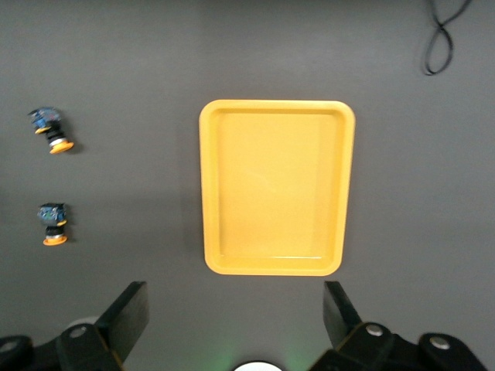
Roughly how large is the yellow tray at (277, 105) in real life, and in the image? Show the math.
Actual size ≈ 33.3 cm
Opposite edges: (275, 275), (277, 101)
Size in the image = √((277 - 275)² + (275 - 101)²) = 174 px
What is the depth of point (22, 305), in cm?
66.2
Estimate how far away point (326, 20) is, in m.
0.492
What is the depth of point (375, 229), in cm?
58.6
